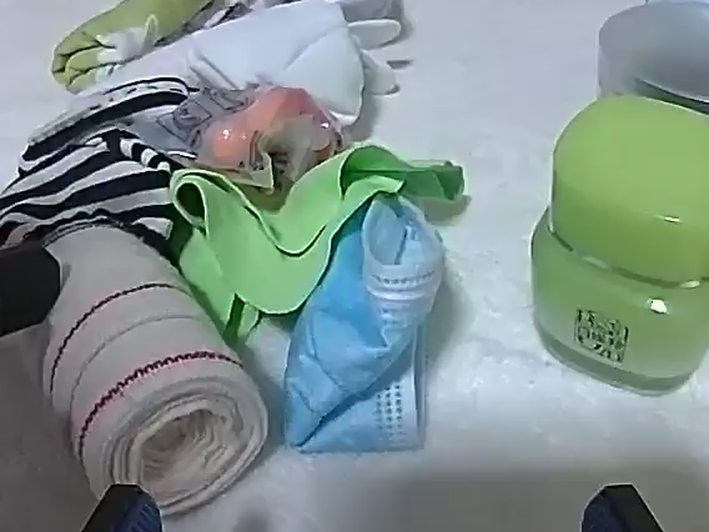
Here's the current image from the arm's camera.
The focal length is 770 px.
- Given the black-and-white striped cloth near (x=89, y=172) and the green-lidded jar near (x=643, y=240), return the one closer to the camera.
A) the black-and-white striped cloth
B) the green-lidded jar
- B) the green-lidded jar
- wondering how long the blue face mask near (x=352, y=359) is
A) 10.9 cm
B) 6.5 cm
- B) 6.5 cm
- For this image, determine the depth of the blue face mask near (x=352, y=359).
A) 16.7 cm
B) 8.1 cm
- A) 16.7 cm
- Hey, how wide's the blue face mask near (x=352, y=359)?
A) 1.5 cm
B) 0.4 cm
C) 2.9 cm
D) 0.8 cm
- C) 2.9 cm
- What is the Euclidean distance between the green-lidded jar near (x=643, y=240) and the black-and-white striped cloth near (x=89, y=172)?
A) 2.7 cm
B) 15.2 cm
C) 8.5 cm
D) 4.8 cm
- B) 15.2 cm
